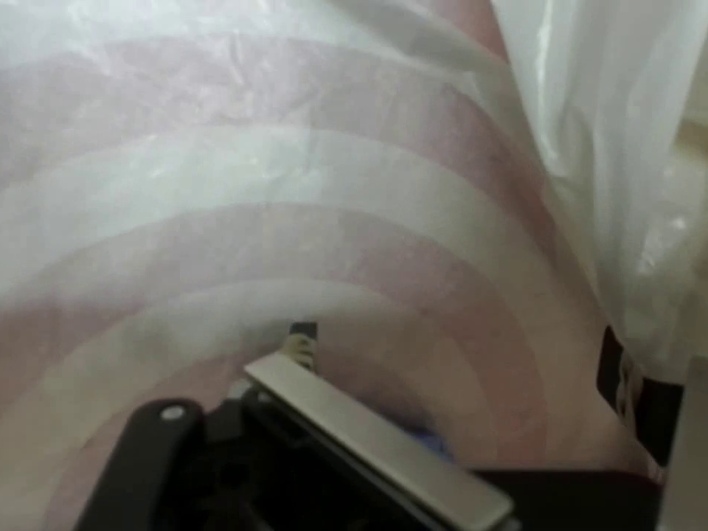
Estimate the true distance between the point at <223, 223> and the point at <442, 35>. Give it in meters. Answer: 0.077
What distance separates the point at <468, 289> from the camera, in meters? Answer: 0.176
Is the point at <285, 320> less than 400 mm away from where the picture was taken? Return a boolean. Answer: true
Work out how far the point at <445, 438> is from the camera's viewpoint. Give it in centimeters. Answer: 19.4
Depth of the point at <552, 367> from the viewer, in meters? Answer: 0.199
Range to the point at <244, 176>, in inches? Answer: 5.6
